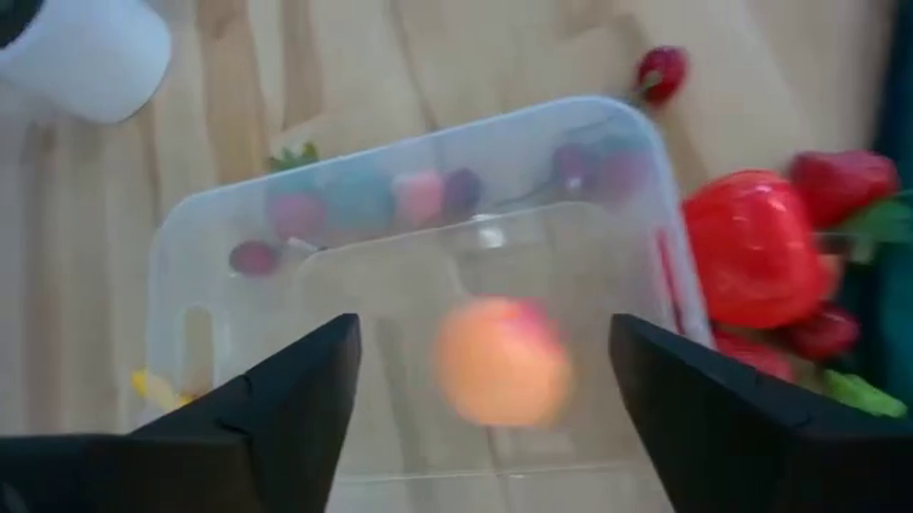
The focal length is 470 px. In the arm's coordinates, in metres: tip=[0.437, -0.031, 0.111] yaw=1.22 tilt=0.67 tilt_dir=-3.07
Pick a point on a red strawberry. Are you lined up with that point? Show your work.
Red strawberry: pixel (848, 178)
Spot straight below the gripper: (553, 352)
Error right in the picture: about 0.113 m
Error up in the picture: about 0.061 m
Picture right, in the arm's axes = (cos(yaw), sin(yaw)) = (cos(1.22), sin(1.22)) = (0.344, 0.939)
Picture up, in the arm's axes = (-sin(yaw), cos(yaw)) = (-0.939, 0.344)
Move = error right * picture right + error up * picture up = 0.113 * (0.344, 0.939) + 0.061 * (-0.939, 0.344) = (-0.018, 0.127) m
Goal = tip + move = (0.437, -0.031) + (-0.018, 0.127) = (0.419, 0.096) m
Length of the move = sqrt((-0.018)^2 + 0.127^2) = 0.128 m
Lined up (within 0.02 m)? 0.128 >= 0.02, so no
